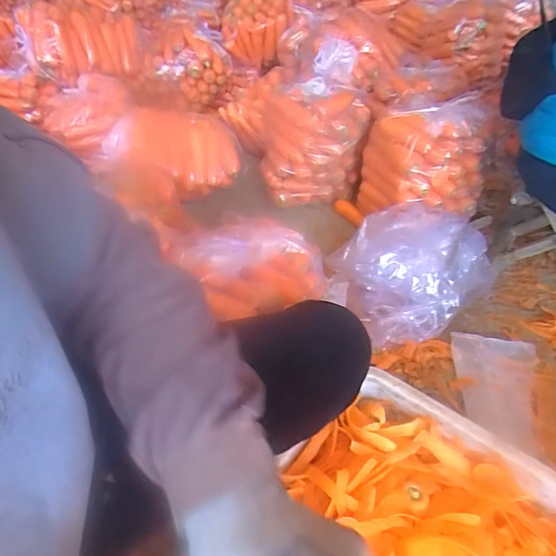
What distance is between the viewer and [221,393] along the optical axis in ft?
0.89

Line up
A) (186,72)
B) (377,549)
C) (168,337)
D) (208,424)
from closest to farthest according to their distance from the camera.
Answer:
(208,424), (168,337), (377,549), (186,72)

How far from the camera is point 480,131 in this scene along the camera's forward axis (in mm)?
914

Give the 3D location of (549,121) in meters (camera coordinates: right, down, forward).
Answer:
(0.422, -0.244, 0.680)

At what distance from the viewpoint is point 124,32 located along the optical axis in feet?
4.29

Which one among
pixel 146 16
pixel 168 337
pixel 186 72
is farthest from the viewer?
pixel 146 16

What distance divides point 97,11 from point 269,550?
4.899ft

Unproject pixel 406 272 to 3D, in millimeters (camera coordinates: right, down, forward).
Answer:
(257, -11, 871)

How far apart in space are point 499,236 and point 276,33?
815 millimetres

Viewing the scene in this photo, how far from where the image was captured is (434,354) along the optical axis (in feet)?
2.87

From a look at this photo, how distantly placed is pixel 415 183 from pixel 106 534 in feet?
2.85

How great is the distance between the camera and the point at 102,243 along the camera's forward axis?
11.72 inches

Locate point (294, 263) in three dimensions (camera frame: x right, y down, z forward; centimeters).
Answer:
(2.7, -2.4, 70.6)

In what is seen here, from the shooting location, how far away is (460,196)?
1004 mm

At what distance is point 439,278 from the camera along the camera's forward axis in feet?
2.72

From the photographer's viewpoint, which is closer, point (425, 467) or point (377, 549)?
point (377, 549)

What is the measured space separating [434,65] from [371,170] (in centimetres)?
32.7

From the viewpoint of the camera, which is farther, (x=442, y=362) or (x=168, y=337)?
(x=442, y=362)

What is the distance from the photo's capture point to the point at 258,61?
1.40 meters

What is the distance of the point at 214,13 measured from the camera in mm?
1485

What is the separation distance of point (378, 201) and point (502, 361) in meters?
0.47

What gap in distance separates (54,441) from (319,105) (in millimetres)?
983
